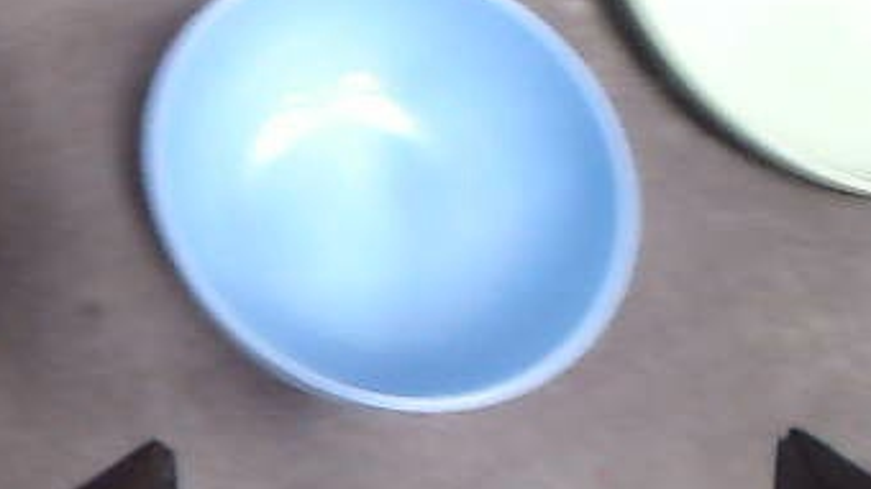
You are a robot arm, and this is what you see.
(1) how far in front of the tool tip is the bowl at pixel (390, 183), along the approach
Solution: Approx. 0.243 m.
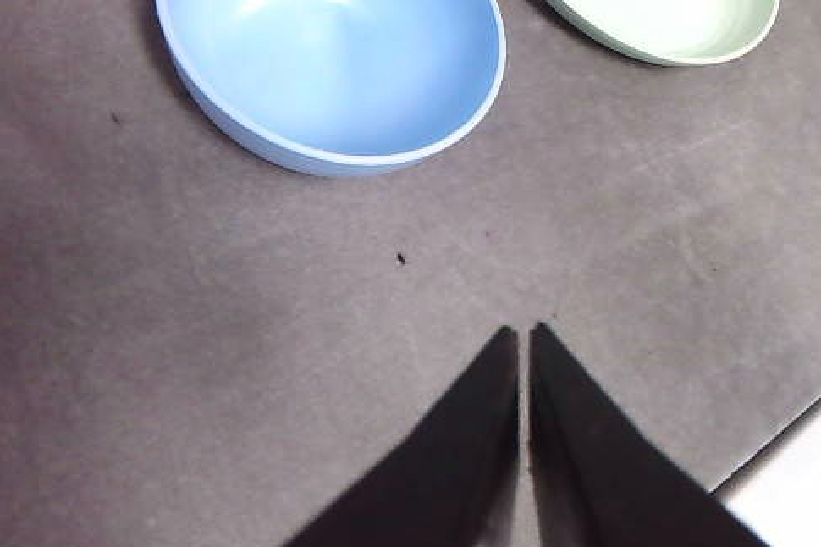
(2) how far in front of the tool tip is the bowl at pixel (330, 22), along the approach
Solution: Approx. 0.253 m.
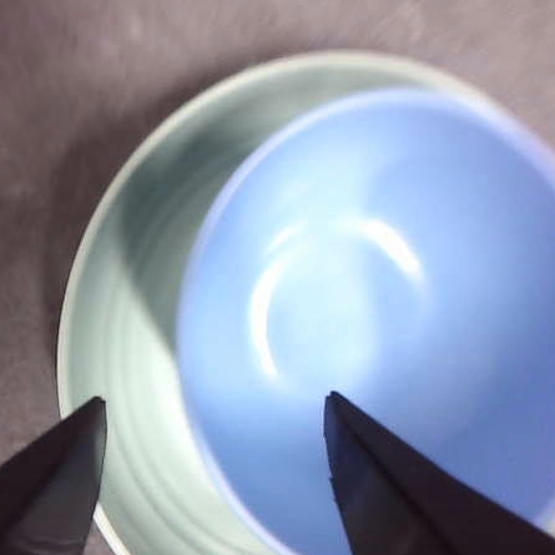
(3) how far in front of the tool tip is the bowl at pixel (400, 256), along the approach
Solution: Approx. 0.100 m.
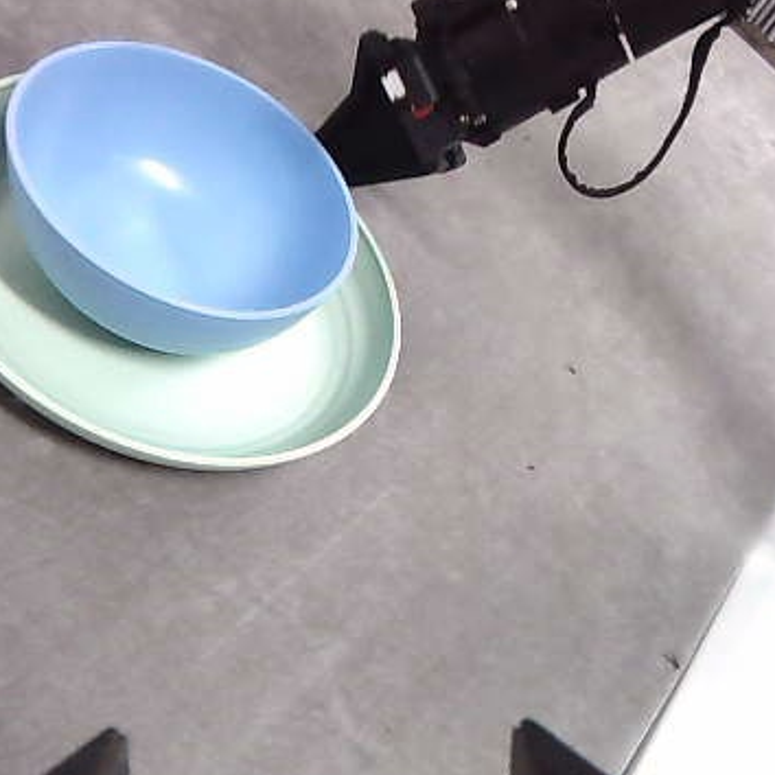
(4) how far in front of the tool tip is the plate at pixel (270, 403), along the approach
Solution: Approx. 0.299 m.
